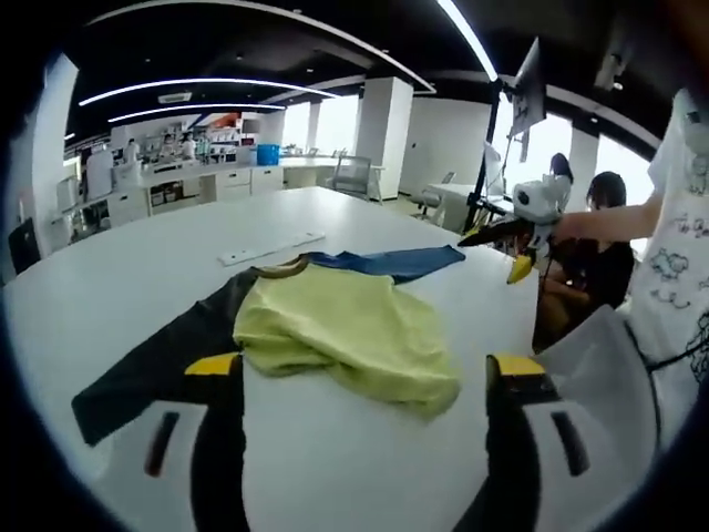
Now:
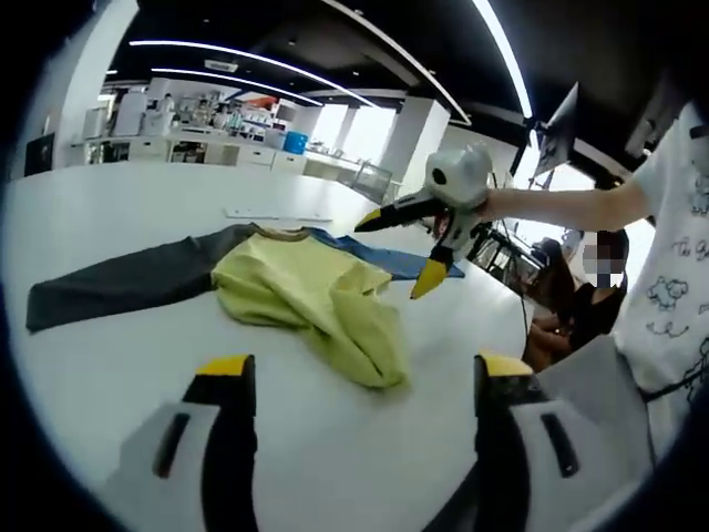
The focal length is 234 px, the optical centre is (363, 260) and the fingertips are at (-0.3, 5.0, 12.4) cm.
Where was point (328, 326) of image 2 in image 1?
[354, 358]
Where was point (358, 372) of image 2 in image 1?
[396, 396]
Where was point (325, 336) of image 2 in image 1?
[354, 370]
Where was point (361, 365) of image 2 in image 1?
[398, 388]
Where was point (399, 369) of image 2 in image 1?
[438, 382]
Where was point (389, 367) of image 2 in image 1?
[427, 383]
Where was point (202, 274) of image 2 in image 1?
[224, 339]
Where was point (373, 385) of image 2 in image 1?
[414, 404]
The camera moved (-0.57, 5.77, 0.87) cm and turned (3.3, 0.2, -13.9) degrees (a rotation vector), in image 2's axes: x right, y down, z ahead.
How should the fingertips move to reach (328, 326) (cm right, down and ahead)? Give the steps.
Same point in image 1: (354, 358)
Lens distortion: too large to triangulate
Depth ≈ 24.4 cm
Right of the camera ≈ -3.8 cm
Down from the camera ≈ 7.1 cm
Offset = (right, down, depth) - fingertips = (-3.8, 7.1, 24.4) - (-0.3, 5.0, 12.4) = (-3.5, 2.1, 12.0) cm
Would closing now pinch that exact spot? no
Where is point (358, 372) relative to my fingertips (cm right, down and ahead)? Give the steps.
Same point in image 1: (396, 396)
Lens distortion: too large to triangulate
Depth ≈ 21.9 cm
Right of the camera ≈ -0.5 cm
Down from the camera ≈ 11.5 cm
Offset = (right, down, depth) - fingertips = (-0.5, 11.5, 21.9) - (-0.3, 5.0, 12.4) = (-0.2, 6.5, 9.5) cm
Would closing now pinch that exact spot? no
